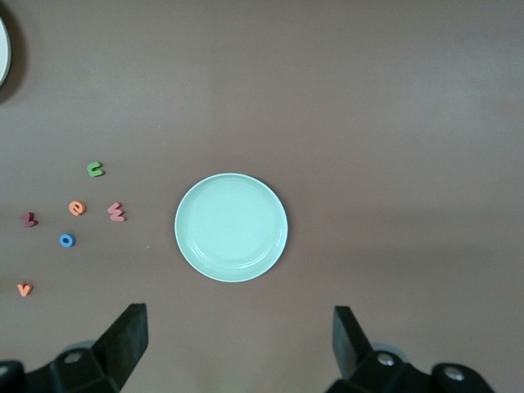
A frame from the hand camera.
1. Along the approach vector, what's the offset from the TCP to the blue plate located at (230, 219)? Reply in plain English.
The blue plate located at (230, 219) is 41.1 centimetres ahead.
2. which way to nudge the arm for the blue plate located at (230, 219), left or right
Reply in plain English.
Left, as far as I can tell.
